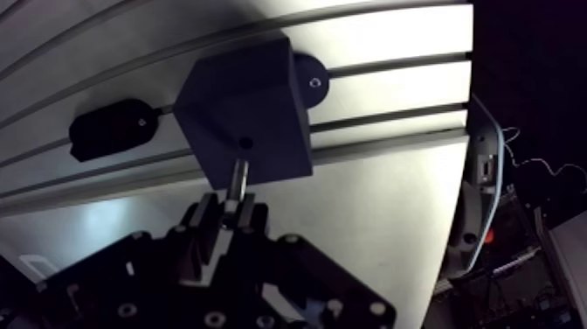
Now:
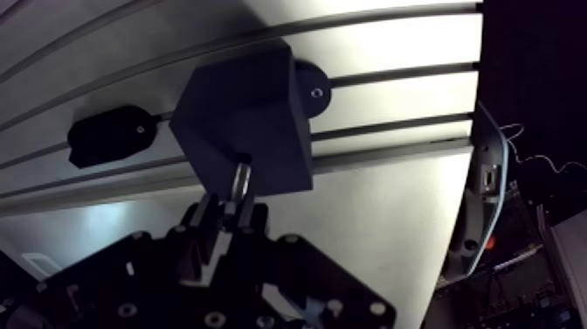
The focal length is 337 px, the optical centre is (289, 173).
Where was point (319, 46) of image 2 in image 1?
[317, 37]
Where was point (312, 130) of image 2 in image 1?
[311, 121]
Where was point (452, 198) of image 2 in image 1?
[450, 189]
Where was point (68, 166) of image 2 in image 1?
[69, 162]
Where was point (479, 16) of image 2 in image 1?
[470, 6]
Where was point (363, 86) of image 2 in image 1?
[360, 76]
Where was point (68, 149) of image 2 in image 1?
[69, 144]
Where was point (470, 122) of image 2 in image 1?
[465, 112]
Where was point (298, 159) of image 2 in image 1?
[298, 146]
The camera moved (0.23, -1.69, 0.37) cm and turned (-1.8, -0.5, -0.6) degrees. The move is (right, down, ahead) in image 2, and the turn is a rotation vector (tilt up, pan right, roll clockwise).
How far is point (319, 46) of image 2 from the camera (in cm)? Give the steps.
Match in image 1: (317, 37)
Lens distortion: too large to triangulate
Depth by eye ≈ 22.5 cm
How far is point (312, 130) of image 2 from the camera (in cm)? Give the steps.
Match in image 1: (311, 121)
Lens distortion: small
Without the rotation = (311, 121) rotated by (1.8, 0.5, 0.6) degrees = (315, 110)
Disparity in y = 110 − 130 = -20 px
Pixels from centre = 110 − 173 = -63 px
Depth = (focal length × move down − pixels from centre × move ahead) ÷ disparity = (337 × (-1.69) − (-63) × 0.37) ÷ (-20) = (-569.53 − (-23.31)) ÷ (-20) = -546.22 ÷ (-20) = 27.3 cm
